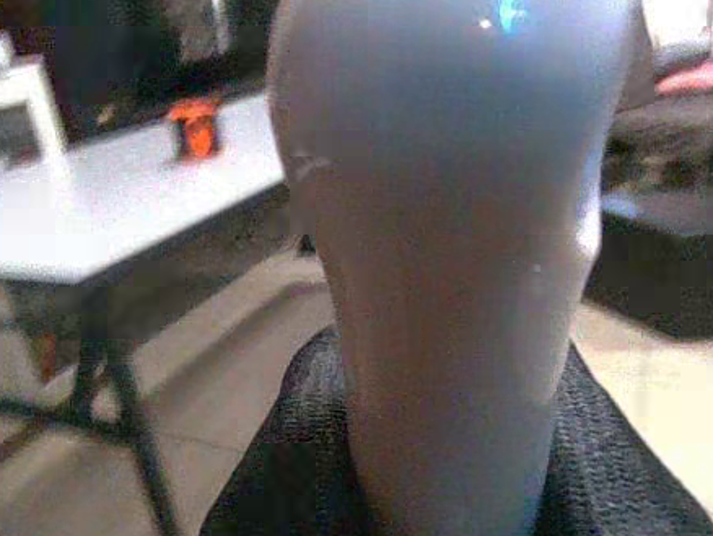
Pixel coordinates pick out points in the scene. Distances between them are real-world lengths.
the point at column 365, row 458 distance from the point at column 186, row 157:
105.2 cm
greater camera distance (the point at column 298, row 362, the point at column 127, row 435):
the point at column 127, row 435
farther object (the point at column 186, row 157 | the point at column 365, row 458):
the point at column 186, row 157
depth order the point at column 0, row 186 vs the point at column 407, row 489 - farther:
the point at column 0, row 186
